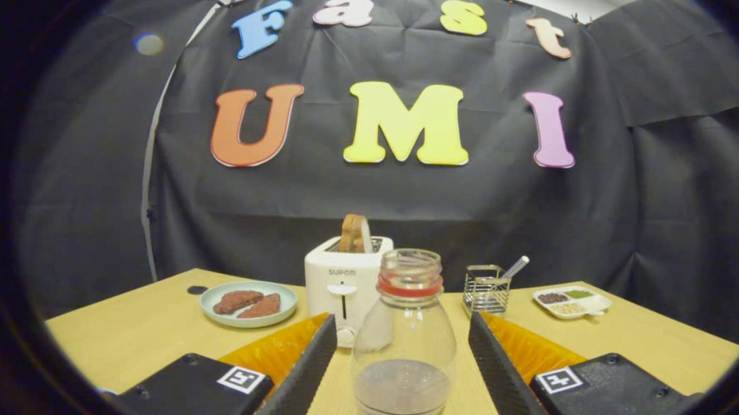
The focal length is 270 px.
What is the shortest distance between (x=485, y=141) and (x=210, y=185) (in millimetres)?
805

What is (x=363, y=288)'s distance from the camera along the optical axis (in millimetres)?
307

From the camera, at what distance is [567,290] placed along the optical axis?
473 millimetres

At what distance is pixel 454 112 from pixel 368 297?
614mm

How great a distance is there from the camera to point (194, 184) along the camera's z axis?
712 mm

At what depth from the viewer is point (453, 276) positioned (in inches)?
25.15

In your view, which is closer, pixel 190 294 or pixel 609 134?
pixel 190 294

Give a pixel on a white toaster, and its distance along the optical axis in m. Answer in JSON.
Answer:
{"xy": [342, 287], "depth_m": 0.305}

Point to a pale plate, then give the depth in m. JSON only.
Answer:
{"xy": [248, 305], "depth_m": 0.450}

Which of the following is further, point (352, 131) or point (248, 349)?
point (352, 131)

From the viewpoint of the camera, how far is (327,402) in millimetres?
213

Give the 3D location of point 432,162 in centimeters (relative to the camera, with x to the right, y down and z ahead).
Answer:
(16.0, -13.5, 66.6)

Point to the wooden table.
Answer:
(133, 336)

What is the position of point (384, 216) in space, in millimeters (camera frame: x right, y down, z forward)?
(37, 26, 658)

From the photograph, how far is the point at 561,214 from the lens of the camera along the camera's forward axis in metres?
0.632

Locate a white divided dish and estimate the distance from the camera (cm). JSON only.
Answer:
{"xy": [573, 301], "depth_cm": 40.2}

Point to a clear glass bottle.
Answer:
(404,355)

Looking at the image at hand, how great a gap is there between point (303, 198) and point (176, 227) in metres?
0.480

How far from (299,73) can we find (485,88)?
57.5 cm

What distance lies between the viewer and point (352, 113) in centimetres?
69.5

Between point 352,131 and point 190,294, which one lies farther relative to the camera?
point 352,131

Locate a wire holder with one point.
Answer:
(486, 288)

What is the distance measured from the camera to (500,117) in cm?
66.5
